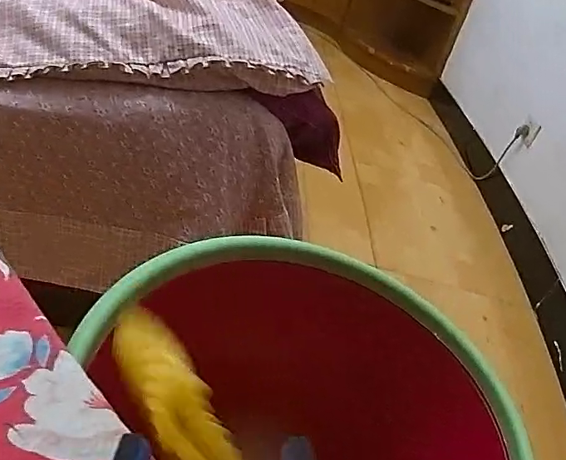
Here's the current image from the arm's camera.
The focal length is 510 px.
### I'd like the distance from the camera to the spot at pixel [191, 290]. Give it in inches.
11.0

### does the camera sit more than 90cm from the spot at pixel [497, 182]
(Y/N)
Y

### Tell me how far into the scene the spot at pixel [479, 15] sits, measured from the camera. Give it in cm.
191.7

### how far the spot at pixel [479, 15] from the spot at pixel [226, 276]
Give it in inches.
81.7

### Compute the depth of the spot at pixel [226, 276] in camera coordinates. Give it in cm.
29.1

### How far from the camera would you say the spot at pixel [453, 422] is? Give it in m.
0.285

